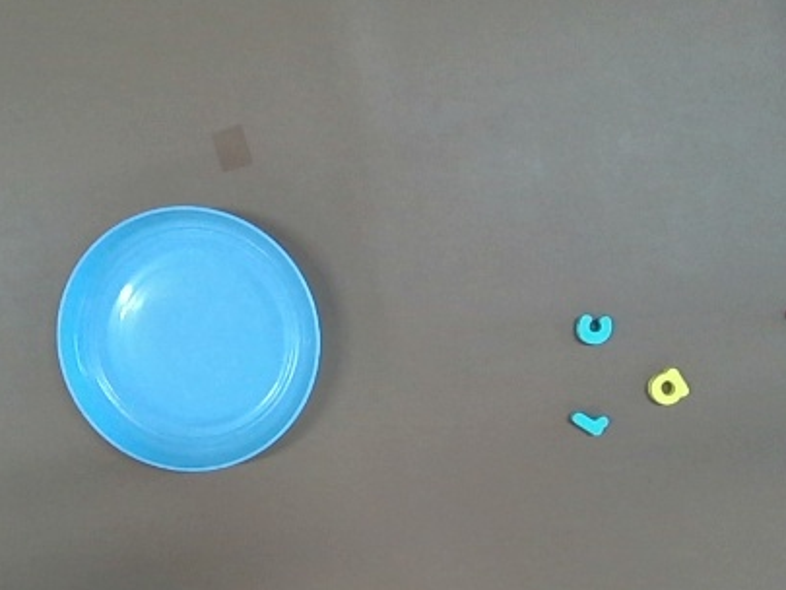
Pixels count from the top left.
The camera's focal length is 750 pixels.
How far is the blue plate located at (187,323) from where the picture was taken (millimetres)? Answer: 577 millimetres.
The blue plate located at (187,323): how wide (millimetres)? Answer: Just about 195 millimetres.
